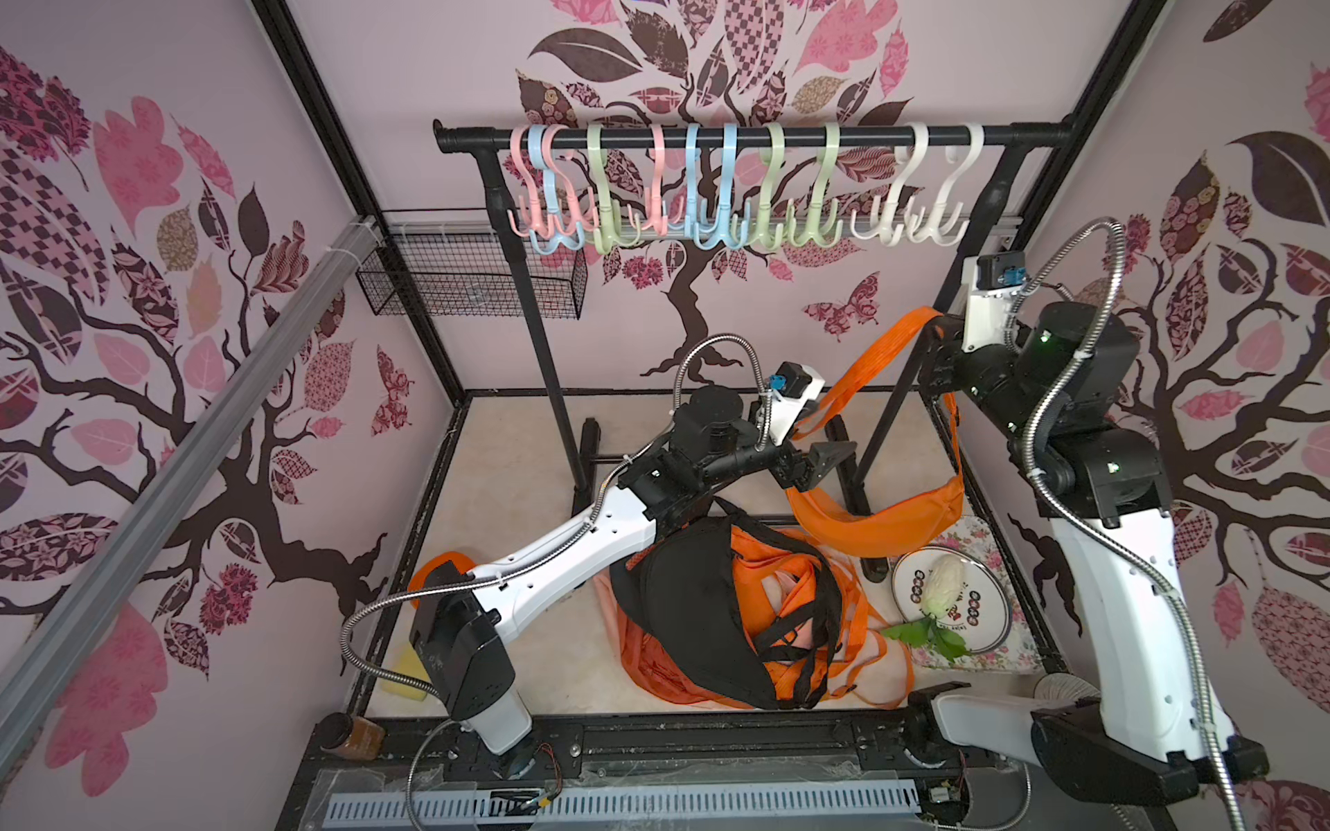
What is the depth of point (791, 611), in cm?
84.3
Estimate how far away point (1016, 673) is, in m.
0.815
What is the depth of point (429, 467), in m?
1.153
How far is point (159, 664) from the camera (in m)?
0.549
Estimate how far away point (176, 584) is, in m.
0.567
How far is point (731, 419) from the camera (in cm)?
50.9
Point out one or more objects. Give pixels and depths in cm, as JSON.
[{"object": "black bag on pile", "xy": [737, 603], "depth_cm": 80.5}, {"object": "black base rail", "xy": [844, 744], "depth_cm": 75.9}, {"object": "brown jar black lid", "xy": [339, 735], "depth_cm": 67.3}, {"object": "white artificial flower", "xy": [943, 586], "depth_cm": 86.6}, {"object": "grey aluminium beam", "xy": [132, 532], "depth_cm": 49.7}, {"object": "orange bags pile", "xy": [704, 609], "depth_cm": 77.4}]
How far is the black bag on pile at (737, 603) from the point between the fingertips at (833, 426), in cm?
33.7
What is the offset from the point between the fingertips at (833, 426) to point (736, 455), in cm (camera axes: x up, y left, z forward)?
-3.4, 13.4, -7.2
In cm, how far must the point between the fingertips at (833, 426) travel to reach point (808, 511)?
19.7
